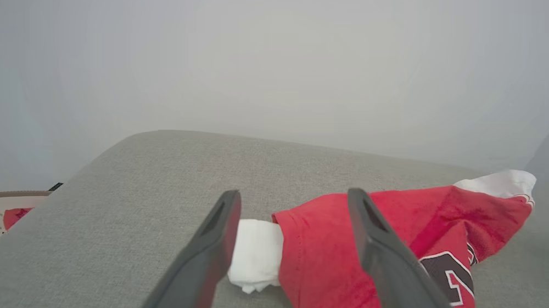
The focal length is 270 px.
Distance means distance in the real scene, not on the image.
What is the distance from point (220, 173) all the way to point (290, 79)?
0.326 metres

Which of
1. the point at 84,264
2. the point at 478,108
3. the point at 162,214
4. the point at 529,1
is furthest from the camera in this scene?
the point at 478,108

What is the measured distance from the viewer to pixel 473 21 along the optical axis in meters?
0.522

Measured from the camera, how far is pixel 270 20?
0.562m

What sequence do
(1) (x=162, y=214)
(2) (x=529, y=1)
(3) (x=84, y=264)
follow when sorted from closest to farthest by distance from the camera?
(3) (x=84, y=264) < (1) (x=162, y=214) < (2) (x=529, y=1)

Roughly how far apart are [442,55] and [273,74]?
0.385 meters

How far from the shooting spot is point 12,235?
288mm

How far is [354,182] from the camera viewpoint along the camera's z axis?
1.247 feet

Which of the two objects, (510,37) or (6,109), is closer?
(510,37)

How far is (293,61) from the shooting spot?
600 mm

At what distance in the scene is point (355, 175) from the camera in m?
0.400

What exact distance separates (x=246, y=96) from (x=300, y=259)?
0.510 metres

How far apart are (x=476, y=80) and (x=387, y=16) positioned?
10.64 inches

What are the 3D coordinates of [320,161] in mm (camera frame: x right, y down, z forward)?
(74, 12, 432)

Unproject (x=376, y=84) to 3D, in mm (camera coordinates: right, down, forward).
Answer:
(239, -164, 610)

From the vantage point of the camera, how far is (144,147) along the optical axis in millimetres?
467

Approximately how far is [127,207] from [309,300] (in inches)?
9.44

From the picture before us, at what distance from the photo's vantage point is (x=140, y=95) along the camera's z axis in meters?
0.676

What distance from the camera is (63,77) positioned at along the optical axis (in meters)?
0.669

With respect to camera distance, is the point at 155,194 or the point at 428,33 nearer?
the point at 155,194

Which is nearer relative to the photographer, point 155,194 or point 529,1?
point 155,194

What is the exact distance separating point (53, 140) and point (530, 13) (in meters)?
1.213

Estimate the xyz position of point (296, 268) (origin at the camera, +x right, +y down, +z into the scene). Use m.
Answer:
(0.017, 0.086, 0.200)
